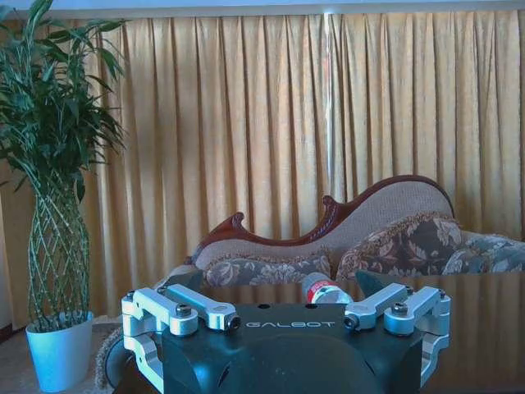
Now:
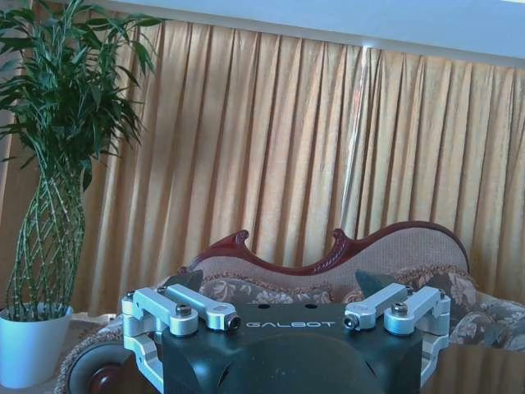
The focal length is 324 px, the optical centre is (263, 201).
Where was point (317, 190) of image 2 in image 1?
[302, 162]
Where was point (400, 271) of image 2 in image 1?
[389, 224]
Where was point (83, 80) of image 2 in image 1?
[57, 95]
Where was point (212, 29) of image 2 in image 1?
[173, 21]
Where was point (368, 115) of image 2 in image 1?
[339, 81]
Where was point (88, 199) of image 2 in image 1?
[85, 208]
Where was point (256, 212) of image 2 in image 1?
[248, 193]
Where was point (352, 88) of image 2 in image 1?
[319, 57]
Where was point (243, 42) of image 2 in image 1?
[205, 29]
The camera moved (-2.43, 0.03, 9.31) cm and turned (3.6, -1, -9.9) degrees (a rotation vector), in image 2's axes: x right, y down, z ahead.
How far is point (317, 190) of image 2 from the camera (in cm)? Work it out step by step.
In image 1: (302, 162)
Lens distortion: small
With the camera's turn undone = (302, 162) rotated by (-3.6, 1, 9.9) degrees = (312, 190)
Parallax in x = 312 - 317 = -5 px, too small to triangulate
Depth by eye ≈ 242.7 cm
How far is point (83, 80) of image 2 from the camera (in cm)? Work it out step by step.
In image 1: (57, 95)
Lens distortion: small
With the camera's turn undone = (57, 95) rotated by (-3.6, 1, 9.9) degrees = (88, 86)
Parallax in y = 86 - 80 = 6 px, too small to triangulate
Depth by eye ≈ 164.5 cm
